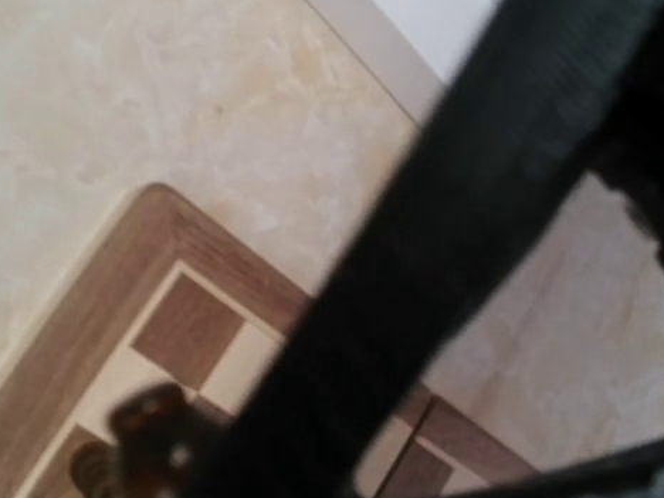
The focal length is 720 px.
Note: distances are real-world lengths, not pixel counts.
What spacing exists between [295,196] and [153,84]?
72 mm

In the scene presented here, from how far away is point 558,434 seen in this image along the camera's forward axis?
368 millimetres

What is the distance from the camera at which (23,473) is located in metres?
0.219

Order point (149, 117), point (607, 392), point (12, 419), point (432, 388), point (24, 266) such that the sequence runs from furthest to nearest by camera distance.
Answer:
point (607, 392)
point (432, 388)
point (149, 117)
point (24, 266)
point (12, 419)

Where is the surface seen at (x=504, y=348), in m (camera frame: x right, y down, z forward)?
(0.084, 0.048, 0.347)

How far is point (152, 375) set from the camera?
239 mm

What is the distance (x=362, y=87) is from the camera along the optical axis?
30.5 centimetres

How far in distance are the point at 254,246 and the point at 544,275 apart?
0.158 metres

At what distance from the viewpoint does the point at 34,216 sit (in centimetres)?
24.2

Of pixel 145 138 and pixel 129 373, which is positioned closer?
pixel 129 373

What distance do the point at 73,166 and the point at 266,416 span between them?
0.218 meters

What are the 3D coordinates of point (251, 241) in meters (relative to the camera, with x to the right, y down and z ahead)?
(-0.031, -0.003, 0.283)

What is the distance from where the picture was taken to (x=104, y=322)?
0.231 metres

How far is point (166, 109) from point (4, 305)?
0.093m

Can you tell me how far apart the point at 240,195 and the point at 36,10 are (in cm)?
10.3

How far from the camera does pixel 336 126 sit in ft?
0.983

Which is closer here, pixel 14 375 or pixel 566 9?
pixel 566 9

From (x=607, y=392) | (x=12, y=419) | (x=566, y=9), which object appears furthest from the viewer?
(x=607, y=392)

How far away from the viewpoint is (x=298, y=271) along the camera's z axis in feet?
0.959

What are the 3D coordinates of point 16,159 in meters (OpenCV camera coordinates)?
(-0.110, -0.031, 0.238)

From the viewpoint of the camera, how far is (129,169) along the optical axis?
0.848 ft

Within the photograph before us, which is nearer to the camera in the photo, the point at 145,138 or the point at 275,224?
the point at 145,138

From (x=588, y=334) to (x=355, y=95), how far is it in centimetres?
18.4
